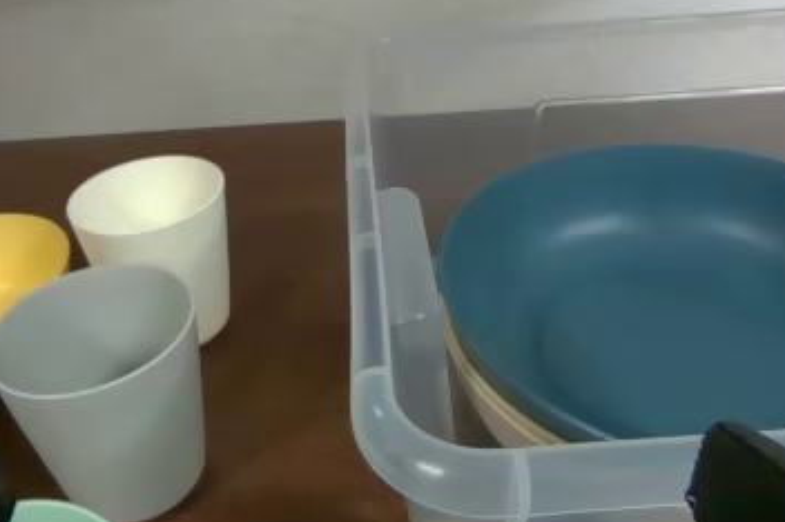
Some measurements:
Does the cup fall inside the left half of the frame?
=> yes
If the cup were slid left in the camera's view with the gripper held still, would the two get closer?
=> no
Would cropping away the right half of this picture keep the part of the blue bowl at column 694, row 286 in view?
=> no
